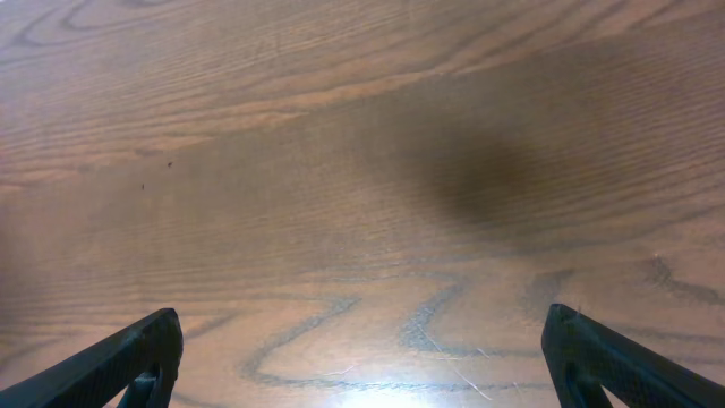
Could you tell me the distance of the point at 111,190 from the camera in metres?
0.397

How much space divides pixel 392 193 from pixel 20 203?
1.467ft

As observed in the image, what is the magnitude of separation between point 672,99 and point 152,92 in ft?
1.629

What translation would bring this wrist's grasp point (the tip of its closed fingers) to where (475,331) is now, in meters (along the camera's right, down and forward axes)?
(0.084, 0.058, 0.169)

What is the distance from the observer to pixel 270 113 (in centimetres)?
36.5

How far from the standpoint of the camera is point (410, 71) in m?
0.335

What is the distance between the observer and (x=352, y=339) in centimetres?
28.6

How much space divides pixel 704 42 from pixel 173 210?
18.53 inches

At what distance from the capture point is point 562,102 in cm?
29.0

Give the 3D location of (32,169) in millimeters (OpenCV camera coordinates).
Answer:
(-398, -40, 444)

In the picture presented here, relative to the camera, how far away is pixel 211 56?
1.344ft

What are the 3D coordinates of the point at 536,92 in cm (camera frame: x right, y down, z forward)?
(14.5, -9.0, 29.8)

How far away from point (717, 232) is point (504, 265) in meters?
0.135

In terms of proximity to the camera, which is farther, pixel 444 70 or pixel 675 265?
pixel 444 70

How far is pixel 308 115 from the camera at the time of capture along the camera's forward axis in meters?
0.353

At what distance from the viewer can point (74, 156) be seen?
0.428m

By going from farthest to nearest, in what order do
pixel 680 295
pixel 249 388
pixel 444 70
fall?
pixel 444 70
pixel 249 388
pixel 680 295

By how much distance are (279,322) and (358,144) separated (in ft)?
0.549

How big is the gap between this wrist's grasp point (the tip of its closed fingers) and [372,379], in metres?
0.205

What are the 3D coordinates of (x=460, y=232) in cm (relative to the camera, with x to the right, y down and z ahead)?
(7.9, 2.4, 28.6)

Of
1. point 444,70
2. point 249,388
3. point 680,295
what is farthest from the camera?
point 444,70

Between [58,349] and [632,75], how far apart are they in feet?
1.870

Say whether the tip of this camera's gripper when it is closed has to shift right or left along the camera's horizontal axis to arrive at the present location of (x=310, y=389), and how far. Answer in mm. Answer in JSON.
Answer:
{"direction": "left", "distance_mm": 37}

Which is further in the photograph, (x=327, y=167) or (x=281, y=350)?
(x=327, y=167)

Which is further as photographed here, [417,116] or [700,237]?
[417,116]

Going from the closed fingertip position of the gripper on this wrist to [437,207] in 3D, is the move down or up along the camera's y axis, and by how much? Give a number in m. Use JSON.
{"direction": "up", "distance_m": 0.030}

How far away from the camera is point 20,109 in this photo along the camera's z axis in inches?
18.95
